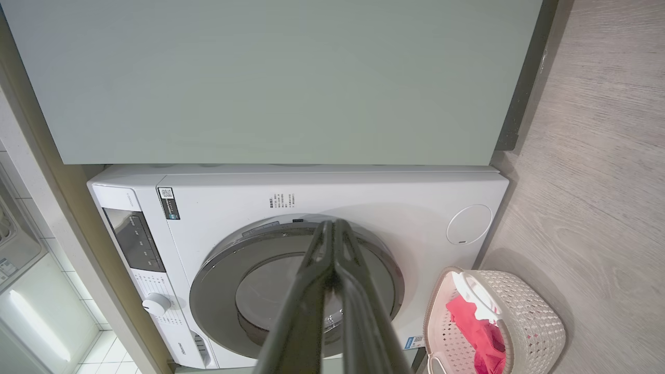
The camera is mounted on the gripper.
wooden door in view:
no
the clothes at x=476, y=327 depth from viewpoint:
23 inches
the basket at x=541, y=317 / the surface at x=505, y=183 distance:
11 inches
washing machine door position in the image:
x=223, y=290
